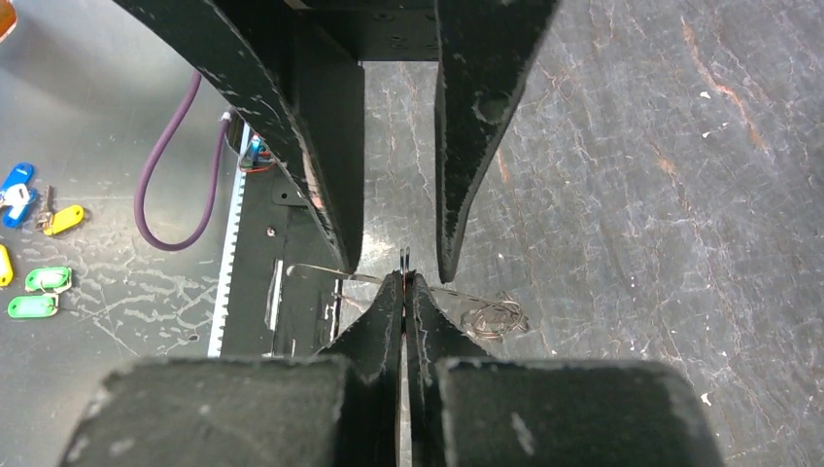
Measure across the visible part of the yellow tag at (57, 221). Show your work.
Physical size ~ 4.4 cm
Edge pixels: (44, 228), (82, 211)
Apparent size = sqrt((82 - 44)**2 + (228 - 211)**2) = 42 px
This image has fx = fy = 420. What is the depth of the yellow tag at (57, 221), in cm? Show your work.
Distance from the camera = focal length * physical size / apparent size = 420 * 4.4 / 42 = 44.0 cm
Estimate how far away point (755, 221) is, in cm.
41.9
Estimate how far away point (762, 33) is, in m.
0.465
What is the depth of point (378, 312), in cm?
10.3
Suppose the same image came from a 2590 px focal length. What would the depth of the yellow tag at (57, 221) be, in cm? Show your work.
Distance from the camera = focal length * physical size / apparent size = 2590 * 4.4 / 42 = 271.3 cm
